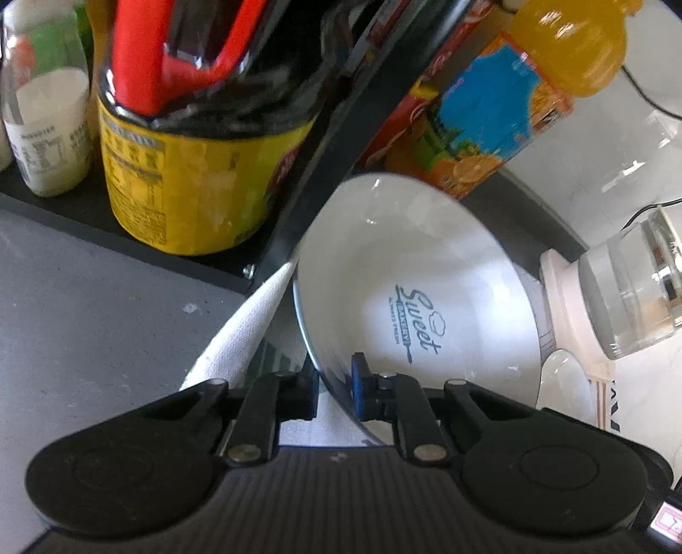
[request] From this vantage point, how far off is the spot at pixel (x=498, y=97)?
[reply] 17.0 centimeters from the camera.
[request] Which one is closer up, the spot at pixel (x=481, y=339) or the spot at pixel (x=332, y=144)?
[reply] That would be the spot at pixel (x=332, y=144).
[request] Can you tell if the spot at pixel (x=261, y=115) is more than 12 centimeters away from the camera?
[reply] No.
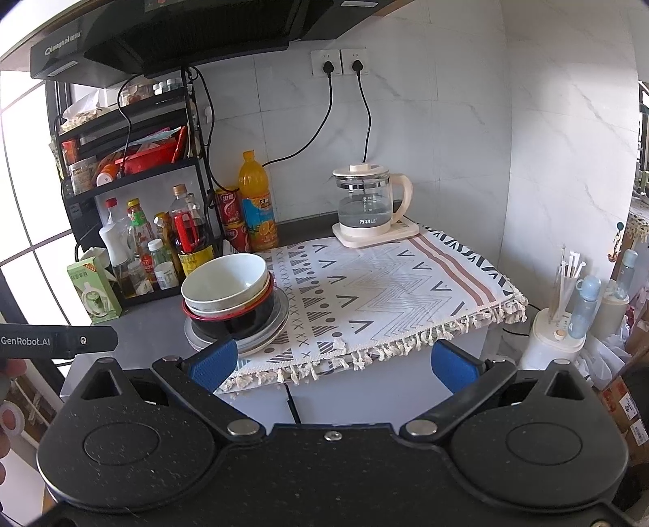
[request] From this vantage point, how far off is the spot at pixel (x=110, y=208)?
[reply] 68.1 centimeters from the camera.
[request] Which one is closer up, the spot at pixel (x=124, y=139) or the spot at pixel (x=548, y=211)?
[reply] That would be the spot at pixel (x=124, y=139).
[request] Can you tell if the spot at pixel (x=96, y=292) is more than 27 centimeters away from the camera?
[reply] Yes.
